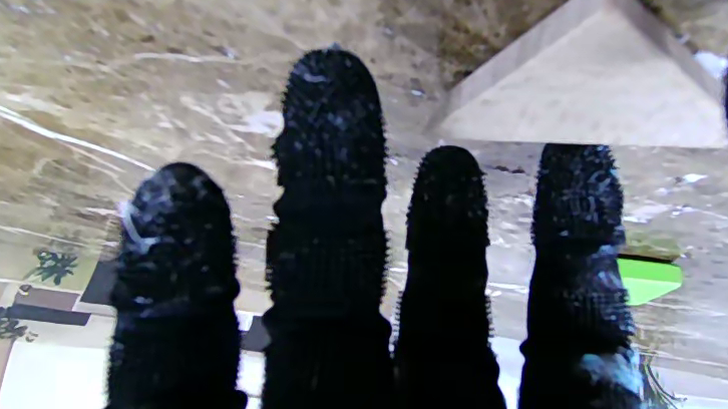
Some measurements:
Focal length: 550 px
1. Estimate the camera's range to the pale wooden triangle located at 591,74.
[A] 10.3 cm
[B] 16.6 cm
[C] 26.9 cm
[A]
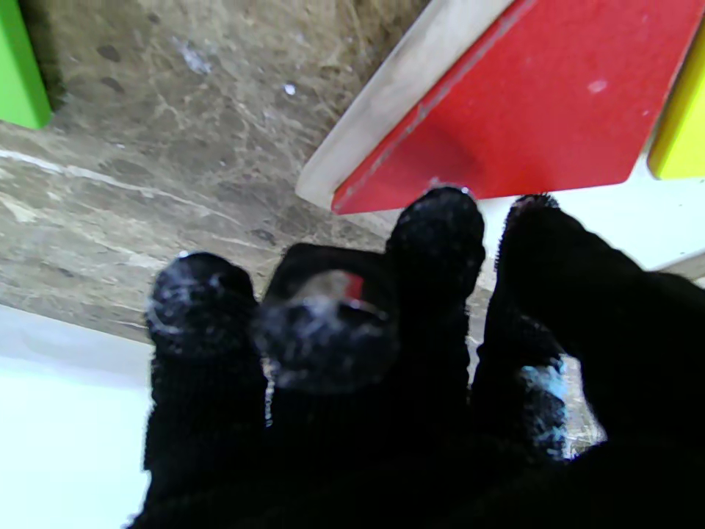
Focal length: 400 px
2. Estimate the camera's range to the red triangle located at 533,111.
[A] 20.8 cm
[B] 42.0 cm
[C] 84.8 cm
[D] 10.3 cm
[D]
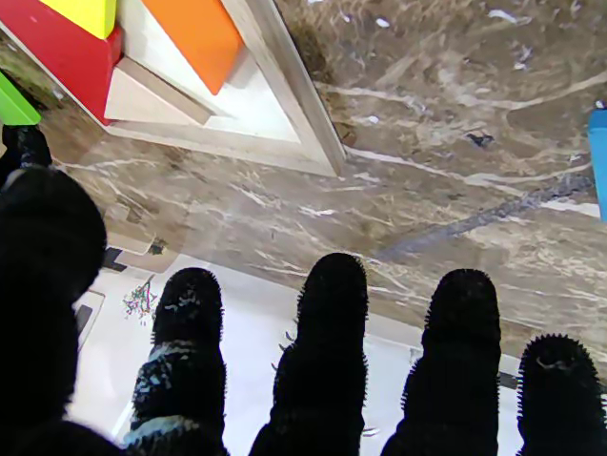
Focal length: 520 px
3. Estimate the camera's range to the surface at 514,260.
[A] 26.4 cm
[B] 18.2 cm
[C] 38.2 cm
[A]
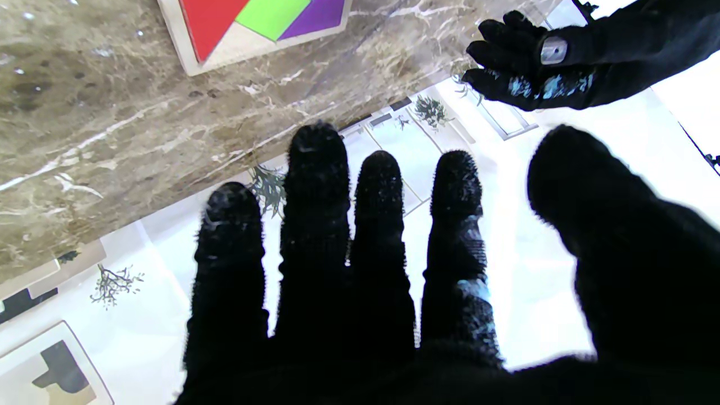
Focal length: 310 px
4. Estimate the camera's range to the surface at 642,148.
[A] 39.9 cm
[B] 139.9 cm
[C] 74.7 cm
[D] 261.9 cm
[C]
